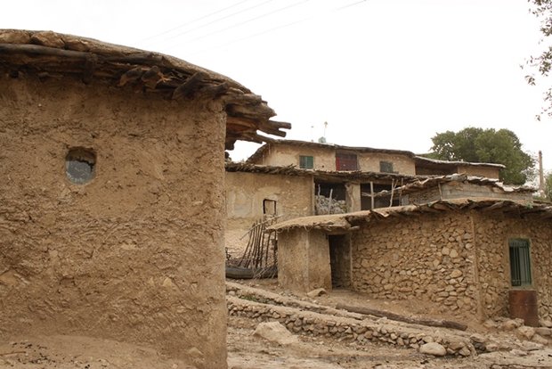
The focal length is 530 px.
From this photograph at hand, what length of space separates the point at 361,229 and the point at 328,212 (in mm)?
7938

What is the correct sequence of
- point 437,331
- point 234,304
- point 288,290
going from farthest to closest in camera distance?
point 288,290 > point 234,304 > point 437,331

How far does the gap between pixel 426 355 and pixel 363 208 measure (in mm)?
15060

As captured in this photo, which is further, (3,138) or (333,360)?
(333,360)

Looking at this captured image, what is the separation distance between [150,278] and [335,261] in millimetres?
10731

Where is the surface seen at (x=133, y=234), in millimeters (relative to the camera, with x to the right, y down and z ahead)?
(-1293, 458, 4836)

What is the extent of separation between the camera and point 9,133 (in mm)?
4555

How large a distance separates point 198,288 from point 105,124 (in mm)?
1750

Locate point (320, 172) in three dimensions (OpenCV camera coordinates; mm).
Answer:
(1846, -493, 21812)

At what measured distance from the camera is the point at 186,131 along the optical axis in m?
5.21

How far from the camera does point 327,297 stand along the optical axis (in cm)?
1281

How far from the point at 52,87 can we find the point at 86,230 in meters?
1.31

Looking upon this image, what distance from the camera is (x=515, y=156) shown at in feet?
105

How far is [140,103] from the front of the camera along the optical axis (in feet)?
16.6

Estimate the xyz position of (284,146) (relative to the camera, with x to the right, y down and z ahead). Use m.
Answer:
(0.39, -1.73, 24.33)

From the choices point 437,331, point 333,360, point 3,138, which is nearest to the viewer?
point 3,138

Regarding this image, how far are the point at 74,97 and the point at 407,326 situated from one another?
7.67 m

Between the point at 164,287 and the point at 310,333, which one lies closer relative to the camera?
the point at 164,287

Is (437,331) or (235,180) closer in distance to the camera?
(437,331)

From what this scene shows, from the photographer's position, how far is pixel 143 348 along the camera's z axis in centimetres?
470

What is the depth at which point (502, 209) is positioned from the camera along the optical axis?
12.0 metres

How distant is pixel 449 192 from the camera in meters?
18.4

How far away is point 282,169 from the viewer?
20922 millimetres
